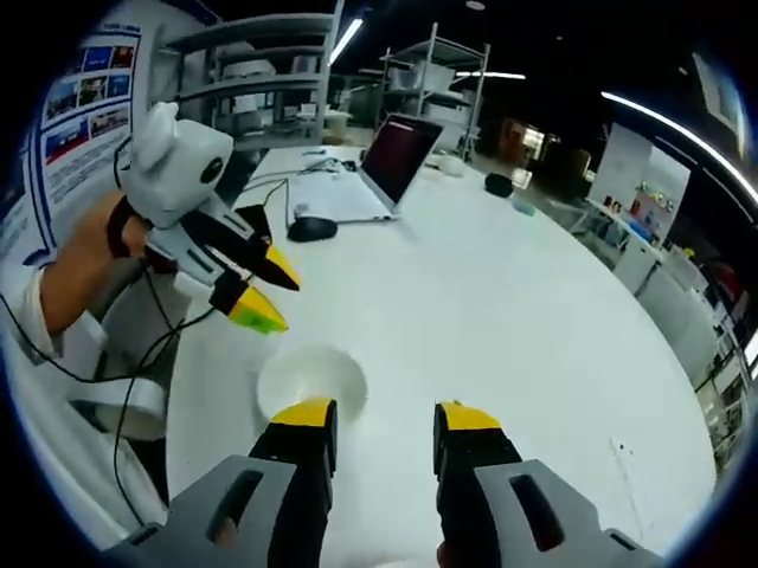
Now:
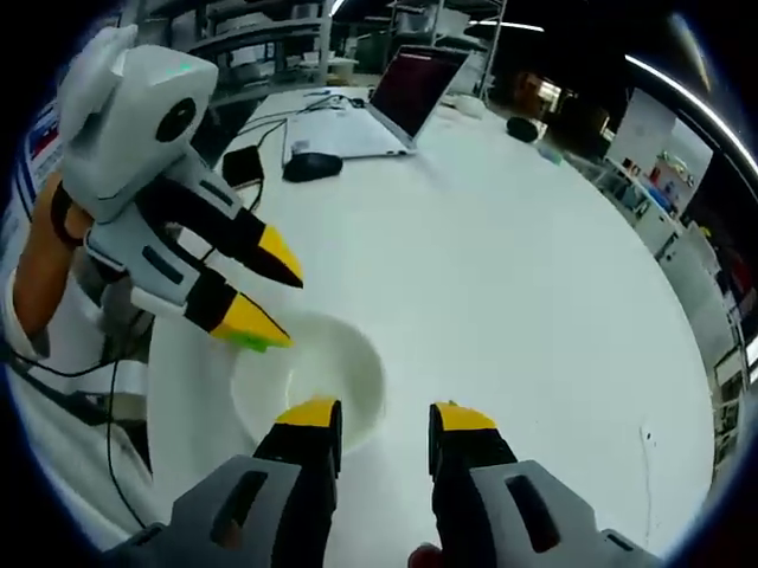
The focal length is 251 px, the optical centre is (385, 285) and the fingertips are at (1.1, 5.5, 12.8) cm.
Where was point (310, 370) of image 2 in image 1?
[310, 386]
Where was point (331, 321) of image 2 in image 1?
[327, 347]
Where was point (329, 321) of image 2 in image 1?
[326, 347]
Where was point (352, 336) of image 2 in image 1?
[343, 357]
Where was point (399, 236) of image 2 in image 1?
[383, 290]
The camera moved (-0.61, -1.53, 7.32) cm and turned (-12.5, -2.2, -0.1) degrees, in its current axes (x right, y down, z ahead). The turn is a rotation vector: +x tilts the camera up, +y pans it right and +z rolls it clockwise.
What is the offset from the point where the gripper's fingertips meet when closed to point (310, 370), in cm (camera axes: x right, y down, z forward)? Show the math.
Match in image 1: (310, 386)
Lens distortion: too large to triangulate
Estimated depth ≈ 18.3 cm
Right of the camera ≈ -5.8 cm
Down from the camera ≈ 6.7 cm
Offset = (right, down, depth) - fingertips = (-5.8, 6.7, 18.3) - (1.1, 5.5, 12.8) = (-6.9, 1.2, 5.5) cm
Would the fingertips close on that exact spot? no
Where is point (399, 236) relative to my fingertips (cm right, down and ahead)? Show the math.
Match in image 1: (383, 290)
Lens distortion: small
Without the rotation = (383, 290) rotated by (12.5, 2.2, 0.1) degrees = (393, 235)
Disparity in x = 393 - 399 = -6 px, too small to triangulate
Estimated depth ≈ 30.8 cm
Right of the camera ≈ 1.8 cm
Down from the camera ≈ -6.2 cm
Offset = (right, down, depth) - fingertips = (1.8, -6.2, 30.8) - (1.1, 5.5, 12.8) = (0.7, -11.7, 18.0) cm
Would the fingertips close on that exact spot? no
